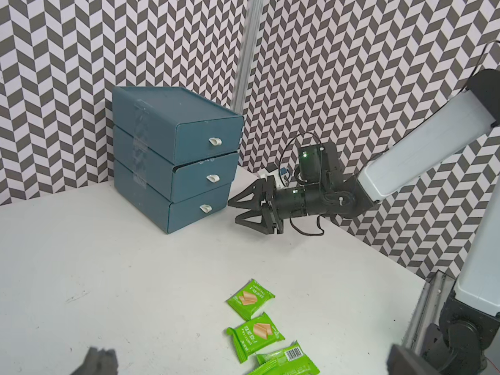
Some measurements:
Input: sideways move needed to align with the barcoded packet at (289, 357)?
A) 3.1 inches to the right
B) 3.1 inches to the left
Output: A
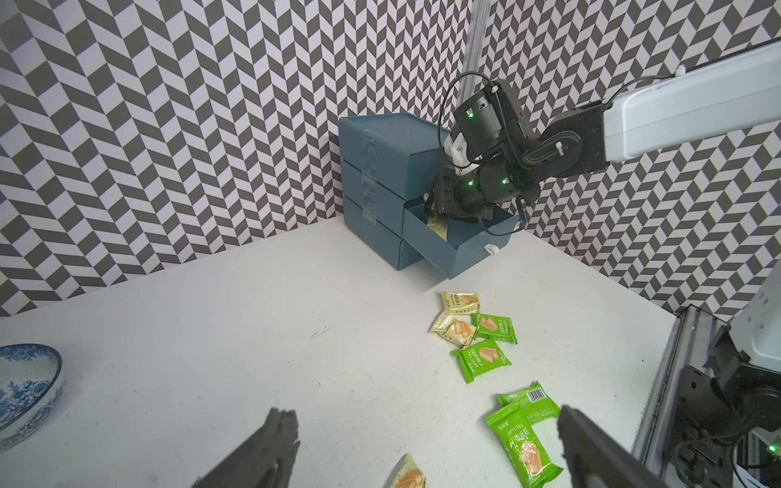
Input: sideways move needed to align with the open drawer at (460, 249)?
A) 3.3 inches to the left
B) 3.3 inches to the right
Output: B
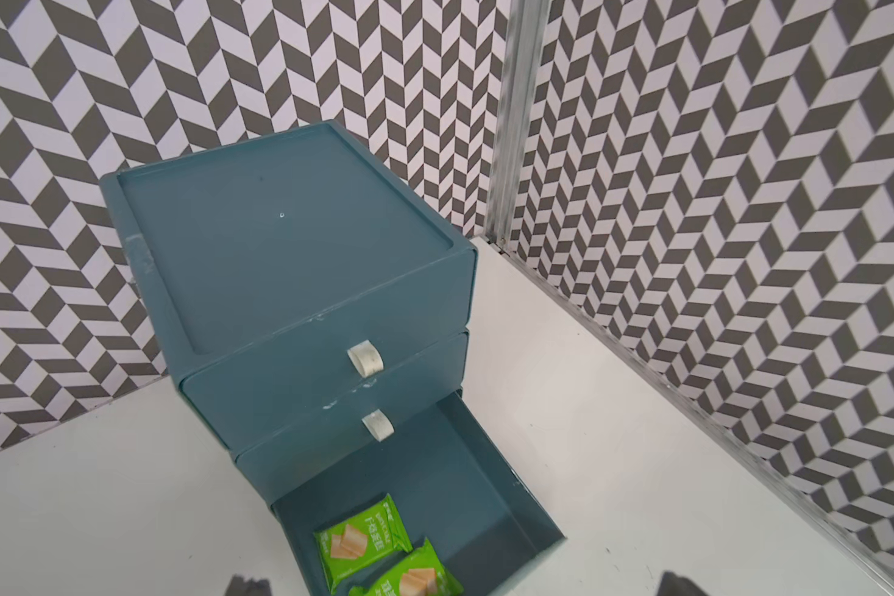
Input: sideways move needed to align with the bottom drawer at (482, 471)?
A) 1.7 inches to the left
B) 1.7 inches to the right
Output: B
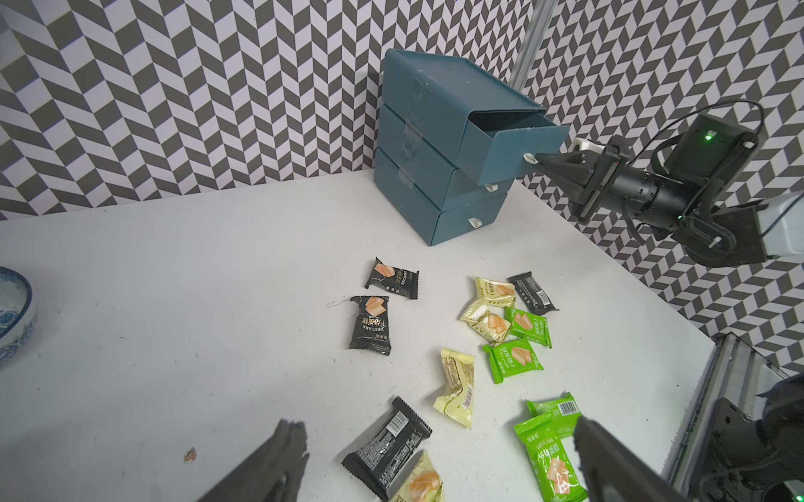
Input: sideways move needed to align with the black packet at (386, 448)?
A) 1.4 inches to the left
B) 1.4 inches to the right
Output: A
